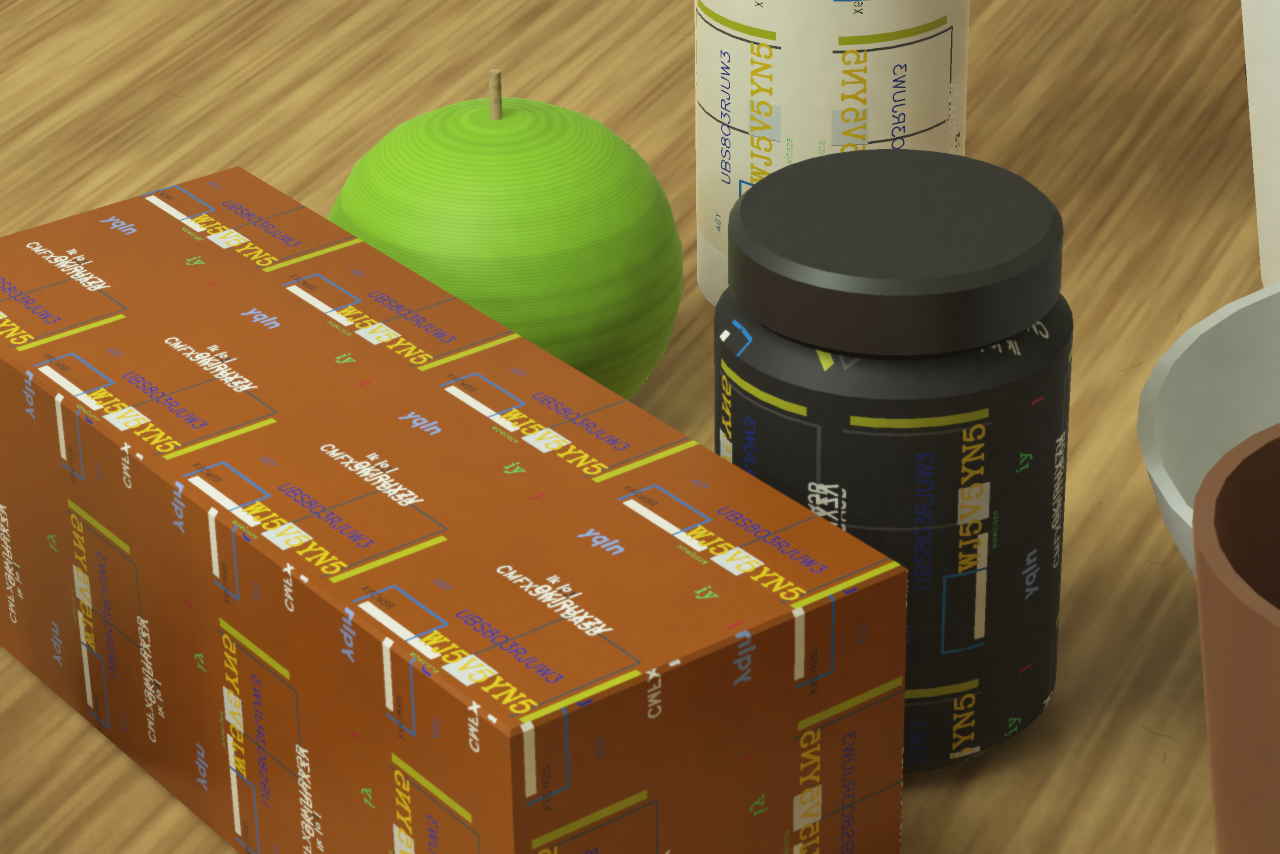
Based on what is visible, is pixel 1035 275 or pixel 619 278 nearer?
pixel 1035 275

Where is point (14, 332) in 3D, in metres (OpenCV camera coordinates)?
(-0.113, -0.017, 0.622)

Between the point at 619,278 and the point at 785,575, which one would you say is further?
the point at 619,278

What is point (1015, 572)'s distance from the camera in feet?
1.961

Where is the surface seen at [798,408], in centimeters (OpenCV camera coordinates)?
(2.7, -0.3, 58.0)

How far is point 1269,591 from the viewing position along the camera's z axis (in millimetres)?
516

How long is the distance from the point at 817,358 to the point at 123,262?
0.145m

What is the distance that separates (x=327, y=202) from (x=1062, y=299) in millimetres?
279

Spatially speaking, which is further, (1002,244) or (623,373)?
(623,373)

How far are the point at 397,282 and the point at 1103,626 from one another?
15.0 cm

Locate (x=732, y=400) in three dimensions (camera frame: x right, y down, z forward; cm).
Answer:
(1.6, -0.5, 59.4)

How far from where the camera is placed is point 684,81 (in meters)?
0.899

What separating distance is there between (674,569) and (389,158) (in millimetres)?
182

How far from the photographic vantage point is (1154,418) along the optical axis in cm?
62.1

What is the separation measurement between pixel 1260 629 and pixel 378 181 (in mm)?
279

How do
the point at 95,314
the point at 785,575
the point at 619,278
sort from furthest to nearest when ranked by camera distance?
the point at 619,278 > the point at 95,314 > the point at 785,575

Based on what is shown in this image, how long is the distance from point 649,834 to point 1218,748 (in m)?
0.091

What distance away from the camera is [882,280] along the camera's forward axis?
56.8 cm

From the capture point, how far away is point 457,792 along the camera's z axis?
0.523 metres

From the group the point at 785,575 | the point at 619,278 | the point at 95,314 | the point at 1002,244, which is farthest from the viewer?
the point at 619,278

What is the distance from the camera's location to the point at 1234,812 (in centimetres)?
49.2

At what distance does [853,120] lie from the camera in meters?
0.744

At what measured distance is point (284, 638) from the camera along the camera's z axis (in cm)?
55.6
